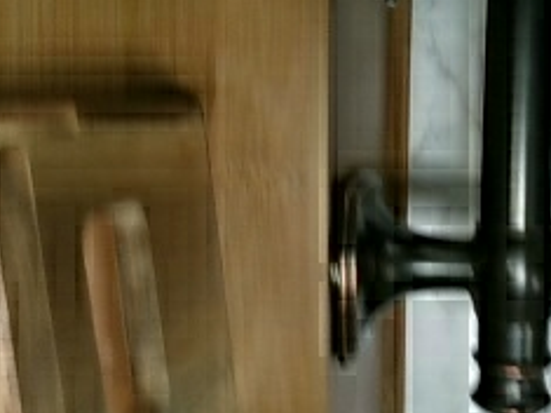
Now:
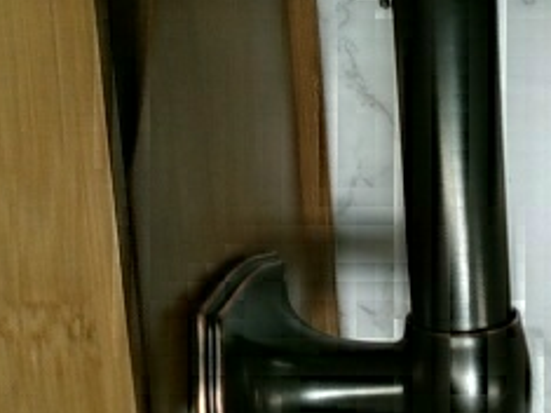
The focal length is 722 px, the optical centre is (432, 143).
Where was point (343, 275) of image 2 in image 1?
[409, 210]
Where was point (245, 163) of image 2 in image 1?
[366, 102]
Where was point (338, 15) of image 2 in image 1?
[426, 3]
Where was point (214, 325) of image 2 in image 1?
[354, 203]
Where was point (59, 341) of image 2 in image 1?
[283, 185]
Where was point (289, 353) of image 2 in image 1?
[397, 237]
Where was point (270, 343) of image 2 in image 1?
[383, 227]
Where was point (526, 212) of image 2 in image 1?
out of view
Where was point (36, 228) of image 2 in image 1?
[276, 111]
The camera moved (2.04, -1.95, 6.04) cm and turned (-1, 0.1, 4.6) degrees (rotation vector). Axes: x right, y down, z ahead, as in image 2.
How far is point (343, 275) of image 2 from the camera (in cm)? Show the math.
Match in image 1: (409, 210)
Lens distortion: small
Corrected for the turn = (409, 210) rotated by (1, -0.1, -4.6) degrees = (413, 199)
Parallax in y = 199 − 275 = -76 px
Pixels from centre = 199 − 143 = 56 px
Depth = (focal length × move down − pixels from centre × move ahead) ÷ parallax = (722 × (-1.95) − 56 × 6.04) ÷ (-76) = (-1407.9 − 338.24) ÷ (-76) = -1746.14 ÷ (-76) = 23.0 cm
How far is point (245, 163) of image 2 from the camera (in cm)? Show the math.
Match in image 1: (366, 102)
Lens distortion: small
Corrected for the turn = (366, 102) rotated by (1, -0.1, -4.6) degrees = (361, 95)
Parallax in x = 361 − 245 = 116 px
Pixels from centre = 361 − 432 = -71 px
Depth = (focal length × move right − pixels from centre × move ahead) ÷ parallax = (722 × 2.04 − (-71) × 6.04) ÷ 116 = (1472.88 − (-428.84)) ÷ 116 = 1901.72 ÷ 116 = 16.4 cm
